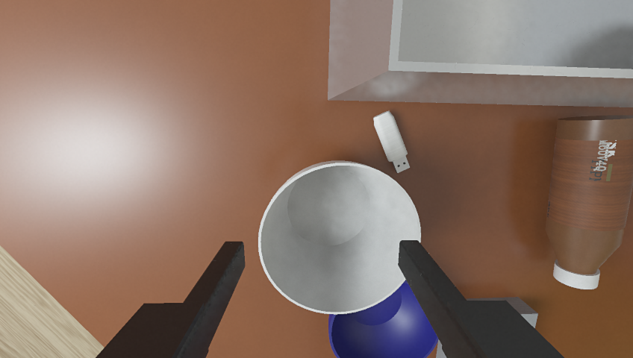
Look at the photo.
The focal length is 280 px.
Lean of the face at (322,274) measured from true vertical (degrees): 12 deg
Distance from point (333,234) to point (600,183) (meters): 0.209 m
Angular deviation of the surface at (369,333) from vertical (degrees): 49 deg
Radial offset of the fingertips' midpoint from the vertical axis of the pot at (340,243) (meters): 0.016 m
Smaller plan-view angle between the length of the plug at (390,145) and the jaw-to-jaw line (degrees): 66 deg
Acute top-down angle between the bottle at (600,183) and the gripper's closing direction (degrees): 85 deg
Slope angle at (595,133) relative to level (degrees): 48 deg
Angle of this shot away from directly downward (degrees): 14 deg
